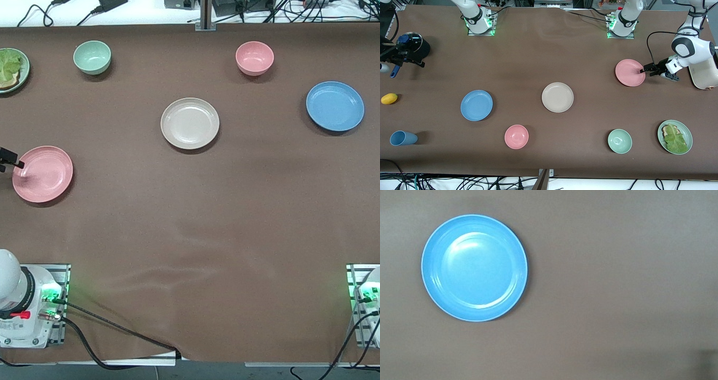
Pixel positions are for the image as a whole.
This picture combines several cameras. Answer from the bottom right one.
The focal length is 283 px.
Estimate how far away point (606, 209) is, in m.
0.52
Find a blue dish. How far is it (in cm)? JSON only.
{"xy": [474, 268], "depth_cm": 54.6}
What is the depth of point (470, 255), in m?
0.54
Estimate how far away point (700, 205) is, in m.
0.52
